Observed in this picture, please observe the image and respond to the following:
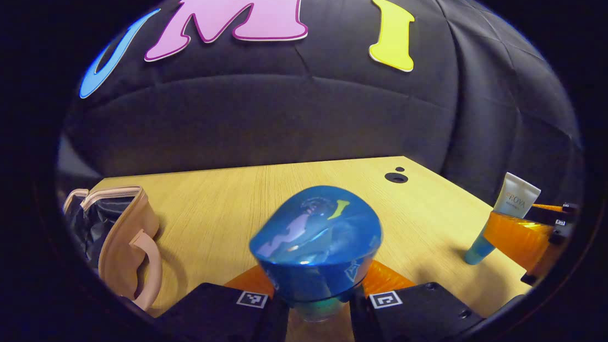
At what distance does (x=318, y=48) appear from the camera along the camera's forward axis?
261 mm

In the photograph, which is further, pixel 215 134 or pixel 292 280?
pixel 215 134

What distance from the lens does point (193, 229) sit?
219 mm

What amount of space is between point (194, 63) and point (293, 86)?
0.211m

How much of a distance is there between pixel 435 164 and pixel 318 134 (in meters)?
0.475

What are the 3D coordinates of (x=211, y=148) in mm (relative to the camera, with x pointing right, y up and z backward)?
(-201, 53, -341)

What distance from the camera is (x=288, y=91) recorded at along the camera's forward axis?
304 millimetres

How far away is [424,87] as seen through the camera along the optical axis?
342mm

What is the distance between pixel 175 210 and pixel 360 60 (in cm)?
49.0

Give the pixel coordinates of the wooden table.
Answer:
(233, 201)

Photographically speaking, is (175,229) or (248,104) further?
(248,104)

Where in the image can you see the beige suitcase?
(125, 239)

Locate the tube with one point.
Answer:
(506, 209)

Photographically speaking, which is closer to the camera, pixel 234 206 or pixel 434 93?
pixel 234 206

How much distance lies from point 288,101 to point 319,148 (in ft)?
0.468

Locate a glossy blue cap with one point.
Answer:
(315,239)

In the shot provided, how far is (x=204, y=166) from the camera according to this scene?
0.363 metres

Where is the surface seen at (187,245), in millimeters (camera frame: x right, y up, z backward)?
(-169, -118, -190)

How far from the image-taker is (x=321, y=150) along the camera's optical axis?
40.5 centimetres

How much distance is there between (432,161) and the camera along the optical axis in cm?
49.9

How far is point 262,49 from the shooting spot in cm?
24.2
